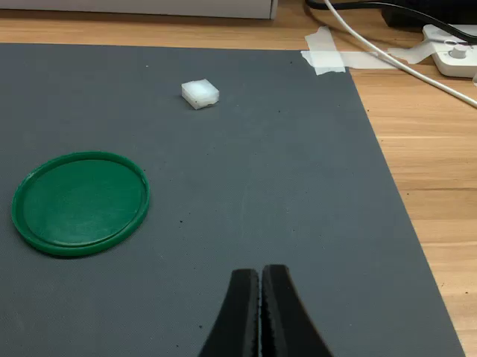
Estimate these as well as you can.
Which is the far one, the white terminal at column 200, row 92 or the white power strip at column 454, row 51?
white power strip
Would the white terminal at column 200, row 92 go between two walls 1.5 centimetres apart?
nope
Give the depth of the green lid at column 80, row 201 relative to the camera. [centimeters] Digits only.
29.5
